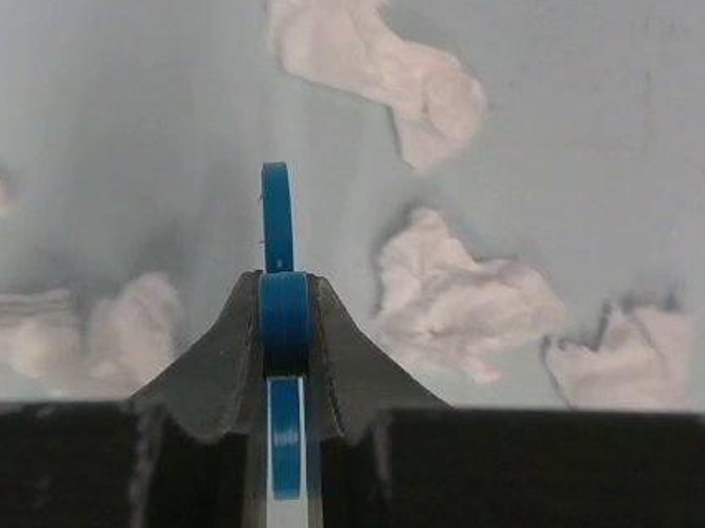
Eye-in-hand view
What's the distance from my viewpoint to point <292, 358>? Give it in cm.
approx. 11.3 centimeters

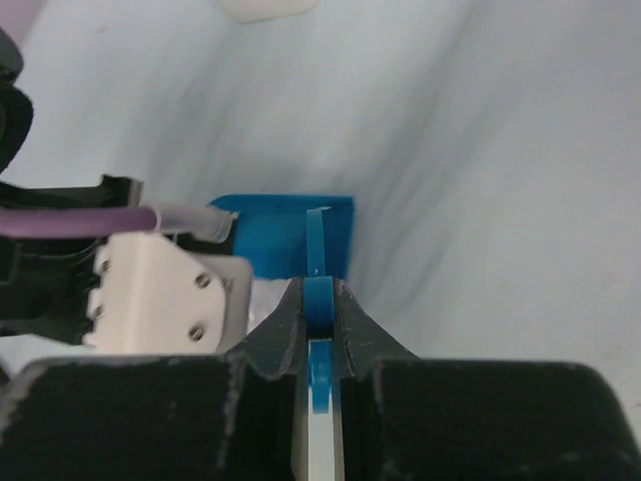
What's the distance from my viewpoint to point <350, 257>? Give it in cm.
approx. 26.2 centimeters

